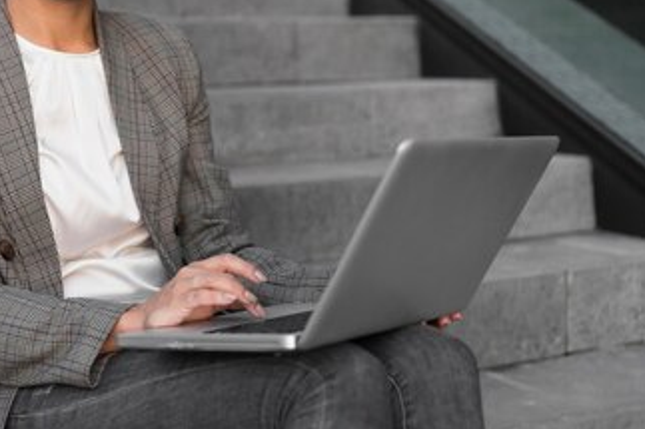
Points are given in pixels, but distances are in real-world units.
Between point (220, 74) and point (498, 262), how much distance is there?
35.9 inches

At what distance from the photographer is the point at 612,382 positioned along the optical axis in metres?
2.59

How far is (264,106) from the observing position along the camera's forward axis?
3101 millimetres

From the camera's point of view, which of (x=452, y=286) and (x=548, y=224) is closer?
(x=452, y=286)

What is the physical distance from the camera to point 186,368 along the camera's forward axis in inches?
65.8

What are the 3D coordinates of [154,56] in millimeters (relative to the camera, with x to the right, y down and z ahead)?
(-248, -234, 2072)

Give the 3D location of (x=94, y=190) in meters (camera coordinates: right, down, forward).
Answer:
(-0.32, -0.03, 1.95)

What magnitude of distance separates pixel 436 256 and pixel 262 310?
0.24m

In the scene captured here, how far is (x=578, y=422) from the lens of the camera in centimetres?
236

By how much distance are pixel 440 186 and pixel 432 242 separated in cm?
10

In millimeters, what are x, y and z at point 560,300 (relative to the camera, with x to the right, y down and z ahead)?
(459, 166, 2730)

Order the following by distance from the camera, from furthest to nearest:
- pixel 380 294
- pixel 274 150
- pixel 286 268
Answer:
1. pixel 274 150
2. pixel 286 268
3. pixel 380 294

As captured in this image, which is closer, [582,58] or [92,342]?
[92,342]

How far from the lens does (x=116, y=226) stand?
6.46 ft

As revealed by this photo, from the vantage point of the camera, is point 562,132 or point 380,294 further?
point 562,132

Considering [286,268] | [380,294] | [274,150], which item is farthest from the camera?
[274,150]

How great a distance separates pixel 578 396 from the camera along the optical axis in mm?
2493

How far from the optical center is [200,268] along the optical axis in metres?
1.68

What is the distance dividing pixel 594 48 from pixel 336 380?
185cm

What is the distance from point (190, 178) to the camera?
82.8 inches

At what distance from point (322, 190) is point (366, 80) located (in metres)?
0.82

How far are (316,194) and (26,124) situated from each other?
1.04 metres

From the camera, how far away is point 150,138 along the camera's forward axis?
2003 millimetres
